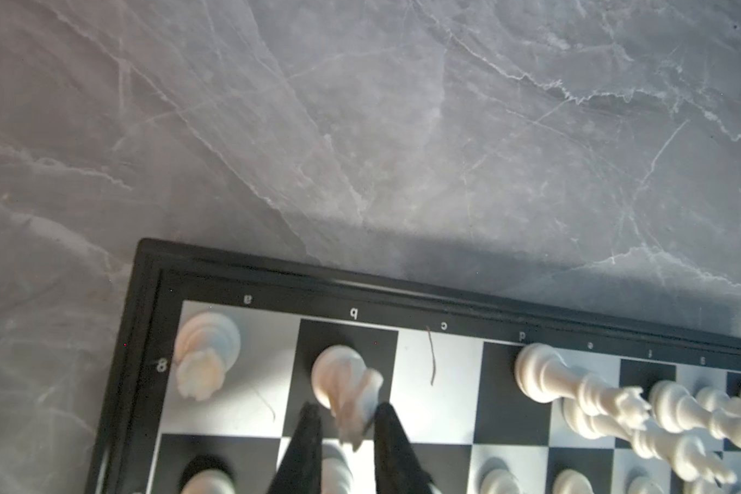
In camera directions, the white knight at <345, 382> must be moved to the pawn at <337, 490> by 0.002 m left, 0.033 m down and 0.006 m forward.
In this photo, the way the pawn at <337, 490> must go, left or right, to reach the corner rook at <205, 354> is left.
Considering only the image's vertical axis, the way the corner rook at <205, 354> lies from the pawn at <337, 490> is up.
